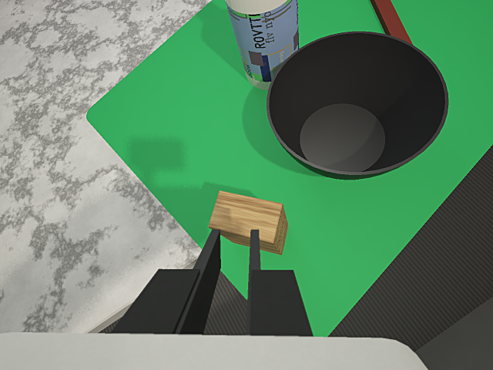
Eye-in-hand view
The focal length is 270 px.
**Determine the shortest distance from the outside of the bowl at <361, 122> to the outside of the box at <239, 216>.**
4 centimeters

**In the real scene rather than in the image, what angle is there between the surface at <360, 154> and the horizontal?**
0°

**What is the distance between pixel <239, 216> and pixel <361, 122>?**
18 centimeters

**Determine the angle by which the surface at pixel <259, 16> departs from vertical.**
1°

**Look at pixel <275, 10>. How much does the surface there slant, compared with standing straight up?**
1°

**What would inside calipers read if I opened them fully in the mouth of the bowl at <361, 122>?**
14 centimeters

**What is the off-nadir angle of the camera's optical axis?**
23°

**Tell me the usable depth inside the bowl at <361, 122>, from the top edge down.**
7 centimeters

